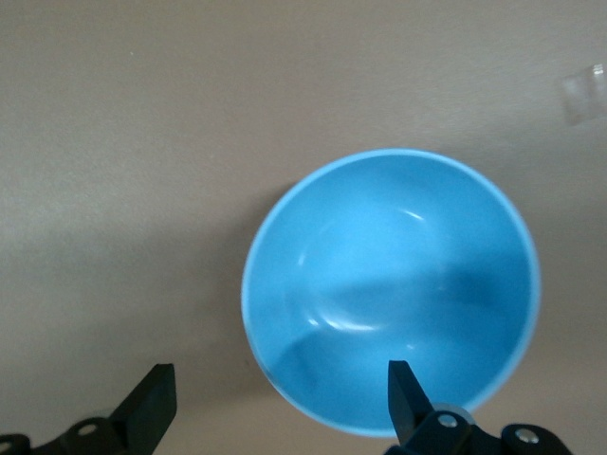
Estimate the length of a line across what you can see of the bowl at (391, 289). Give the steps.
Real span: about 13.5 cm
Edge pixels: (246, 336), (533, 244)
Span in pixels = sqrt((533 - 246)^2 + (336 - 244)^2) = 301 px
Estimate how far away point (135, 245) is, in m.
0.21
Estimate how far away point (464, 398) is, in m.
0.18
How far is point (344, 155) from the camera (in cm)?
20.9
